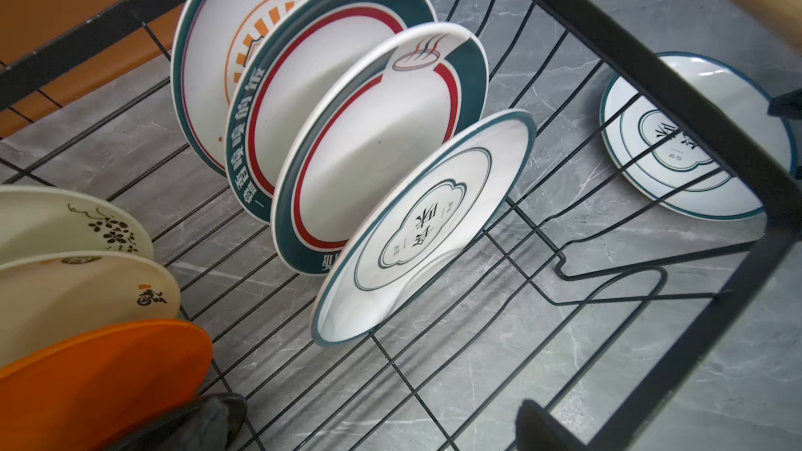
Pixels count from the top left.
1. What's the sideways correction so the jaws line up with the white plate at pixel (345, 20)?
Left 0.5 in
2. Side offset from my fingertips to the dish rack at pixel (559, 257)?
Right 6.8 in
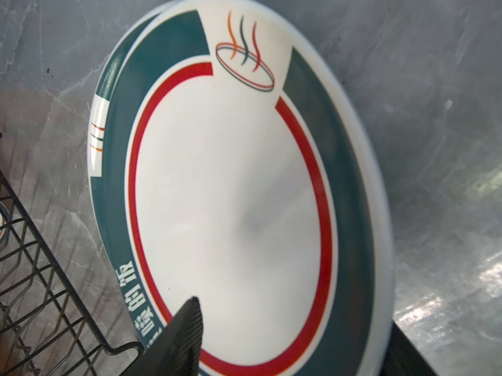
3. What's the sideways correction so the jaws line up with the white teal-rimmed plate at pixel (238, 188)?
Left 0.9 in
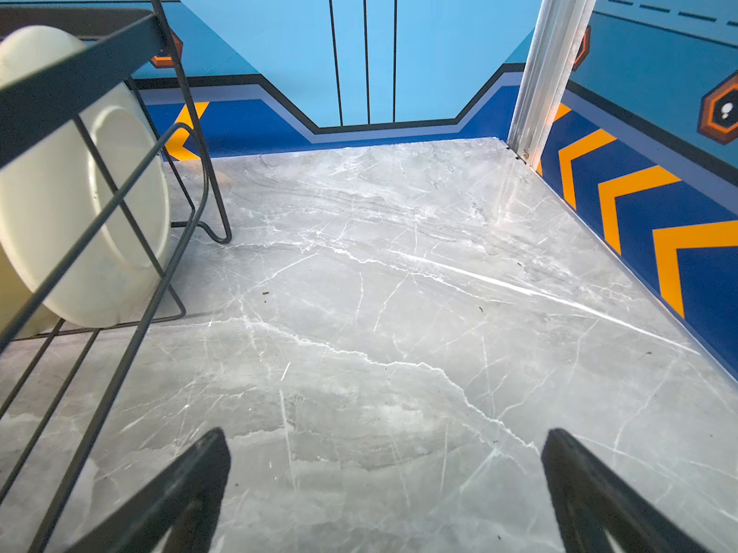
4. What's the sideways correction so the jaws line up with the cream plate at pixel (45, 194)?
Left 5.7 in
